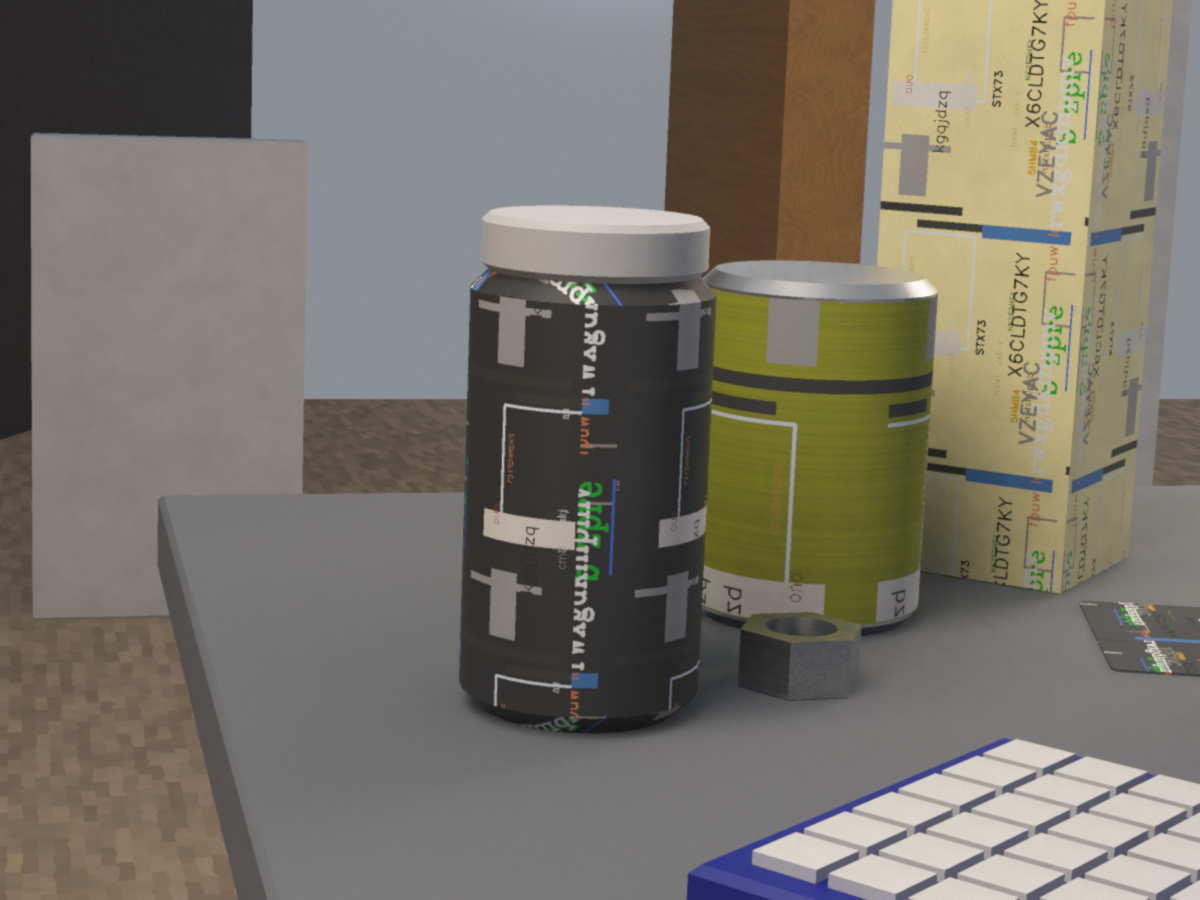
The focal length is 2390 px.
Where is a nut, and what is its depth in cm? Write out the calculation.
Pixel: (799, 656)
Edges: (739, 653), (859, 659)
Apparent size = sqrt((859 - 739)**2 + (659 - 653)**2) = 120 px
Real size ~ 3.4 cm
Depth = focal length * real size / apparent size = 2390 * 3.4 / 120 = 67.7 cm
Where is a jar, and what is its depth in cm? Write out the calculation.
Pixel: (586, 466)
Edges: (577, 732), (596, 207)
Apparent size = sqrt((596 - 577)**2 + (732 - 207)**2) = 525 px
Real size ~ 13.9 cm
Depth = focal length * real size / apparent size = 2390 * 13.9 / 525 = 63.3 cm
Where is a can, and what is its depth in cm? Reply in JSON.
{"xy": [818, 441], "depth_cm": 72.2}
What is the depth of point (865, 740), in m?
0.634
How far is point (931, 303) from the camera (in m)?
0.735
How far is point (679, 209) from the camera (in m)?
4.271
